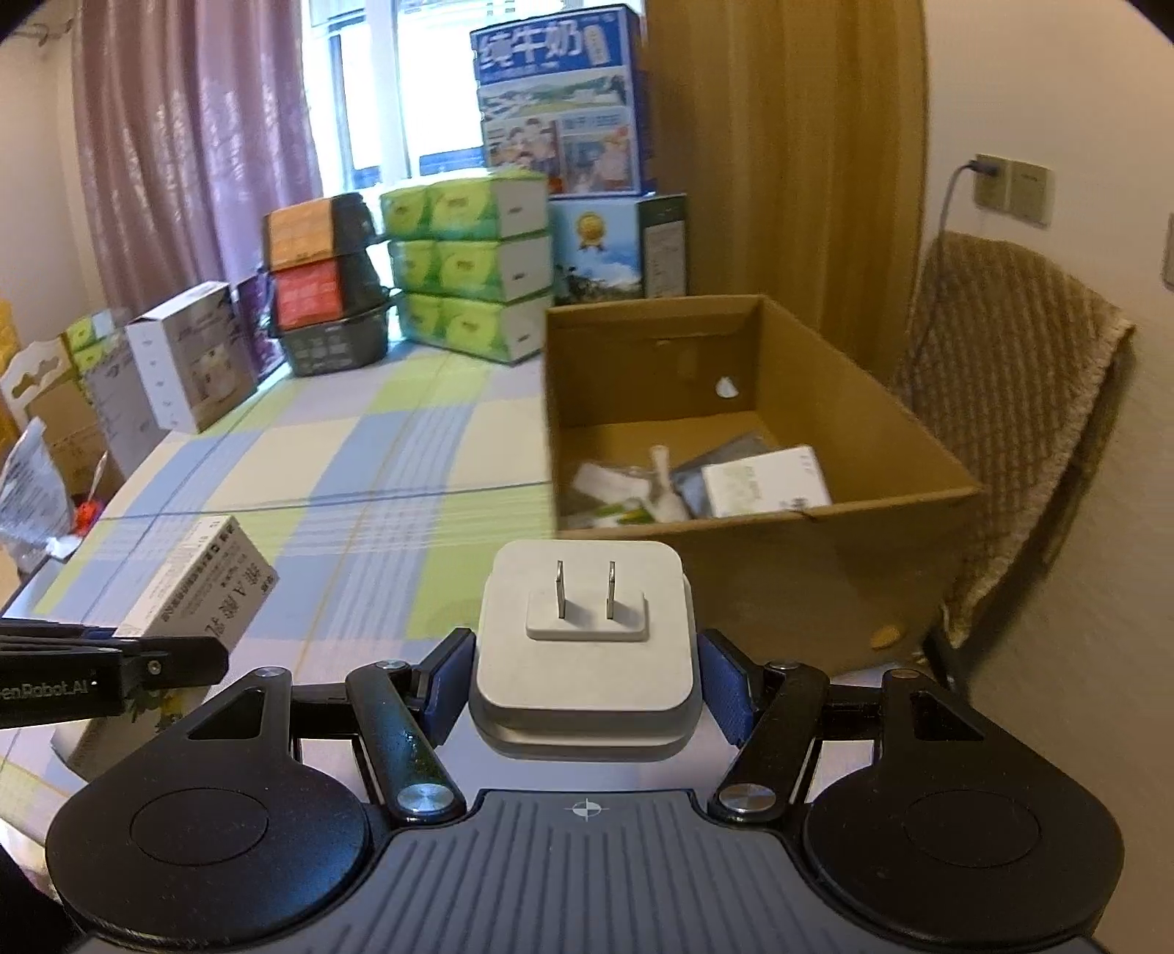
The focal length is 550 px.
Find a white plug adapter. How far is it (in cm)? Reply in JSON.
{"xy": [585, 667], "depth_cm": 12.1}
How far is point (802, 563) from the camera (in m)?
0.236
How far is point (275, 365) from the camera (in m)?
0.789
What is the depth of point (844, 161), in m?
0.702
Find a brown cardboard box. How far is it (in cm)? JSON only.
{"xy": [813, 584], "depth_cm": 24.4}
